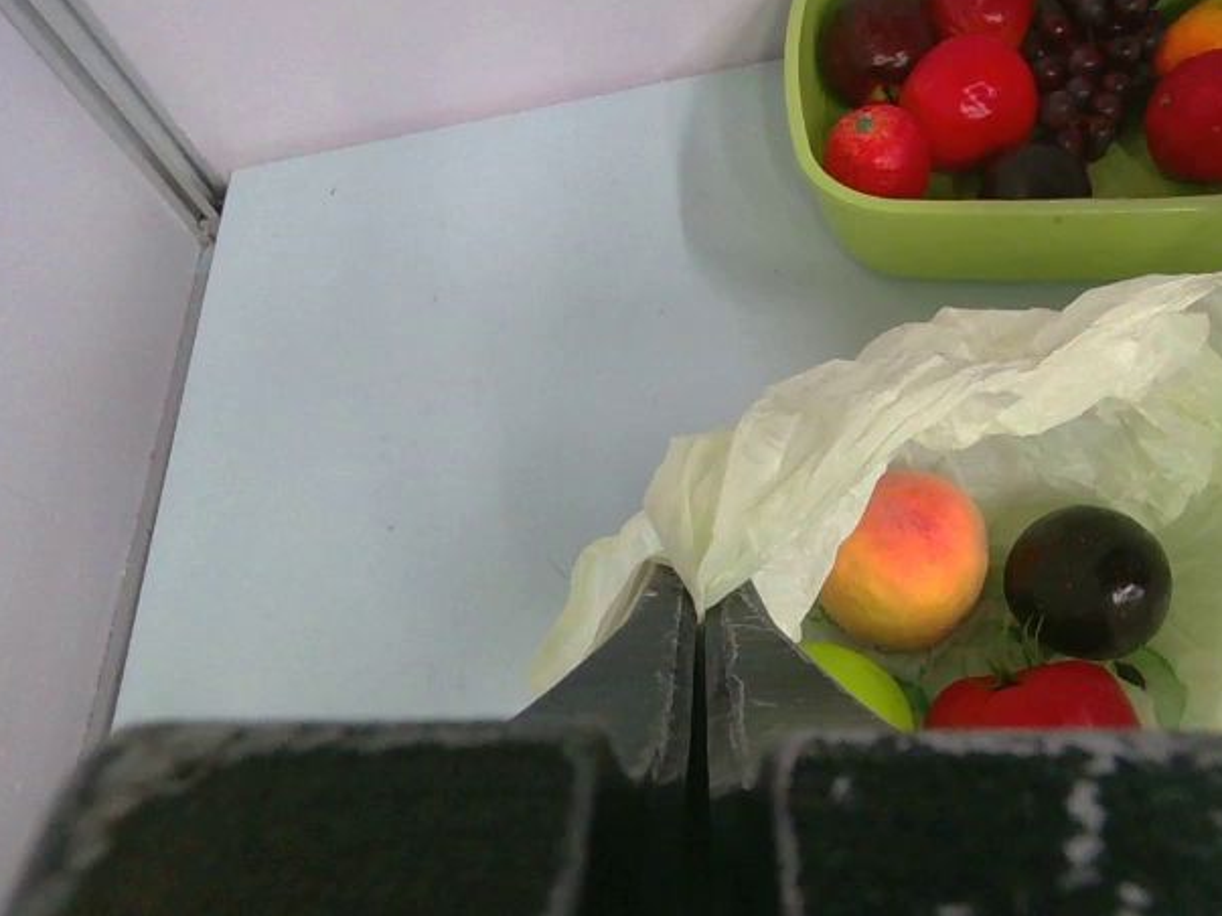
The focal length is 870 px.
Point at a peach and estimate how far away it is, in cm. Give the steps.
Position in the image: (902, 586)
Edges: (873, 643), (954, 482)
Span in the image = √((954 − 873)² + (643 − 482)²) = 180 px
Physical span ≈ 7.7 cm
Depth = focal length × physical span / span in the image = 870 × 7.7 / 180 = 37.2 cm
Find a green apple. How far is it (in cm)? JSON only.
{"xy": [862, 667], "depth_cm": 34.7}
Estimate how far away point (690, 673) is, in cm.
9.7
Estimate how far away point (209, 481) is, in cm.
51.1
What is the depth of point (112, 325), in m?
0.564
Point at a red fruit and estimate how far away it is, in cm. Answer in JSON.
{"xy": [1218, 110], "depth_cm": 47.7}
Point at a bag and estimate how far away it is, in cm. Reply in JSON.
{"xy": [1206, 402], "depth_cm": 35.1}
